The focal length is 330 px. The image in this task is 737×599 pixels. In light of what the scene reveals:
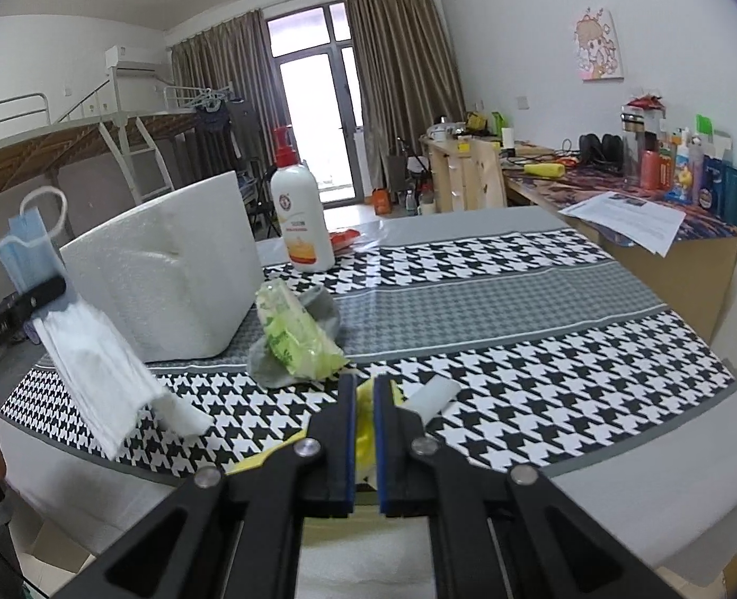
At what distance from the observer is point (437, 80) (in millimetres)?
2902

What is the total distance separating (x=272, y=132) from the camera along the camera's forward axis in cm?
326.7

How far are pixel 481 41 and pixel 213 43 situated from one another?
305.7 cm

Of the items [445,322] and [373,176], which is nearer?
[445,322]

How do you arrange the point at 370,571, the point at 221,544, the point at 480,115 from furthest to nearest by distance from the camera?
the point at 480,115, the point at 370,571, the point at 221,544

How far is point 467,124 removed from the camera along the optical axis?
2.416m

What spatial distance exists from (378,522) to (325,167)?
3.954m

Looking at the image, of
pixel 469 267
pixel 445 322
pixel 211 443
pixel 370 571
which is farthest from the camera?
pixel 469 267

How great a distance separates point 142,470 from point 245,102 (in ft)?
12.530

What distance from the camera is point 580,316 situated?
258mm

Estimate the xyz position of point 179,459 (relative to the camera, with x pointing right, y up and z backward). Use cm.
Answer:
(-14.0, -11.9, -19.1)

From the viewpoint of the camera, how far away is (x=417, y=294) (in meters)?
0.342

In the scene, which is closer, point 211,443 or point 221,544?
point 221,544

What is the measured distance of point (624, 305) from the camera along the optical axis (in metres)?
0.256

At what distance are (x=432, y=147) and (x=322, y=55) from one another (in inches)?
77.89

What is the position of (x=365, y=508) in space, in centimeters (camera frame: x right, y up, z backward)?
(-0.1, -11.5, -15.3)

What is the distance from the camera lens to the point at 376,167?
3421mm

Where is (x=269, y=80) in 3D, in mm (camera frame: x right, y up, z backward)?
(-1128, 2513, -2991)

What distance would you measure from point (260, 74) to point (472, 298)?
12.890 feet

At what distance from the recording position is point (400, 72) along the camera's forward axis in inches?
113.84

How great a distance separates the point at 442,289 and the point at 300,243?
19.2cm

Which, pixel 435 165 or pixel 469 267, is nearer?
pixel 469 267

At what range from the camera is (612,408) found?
16.8cm
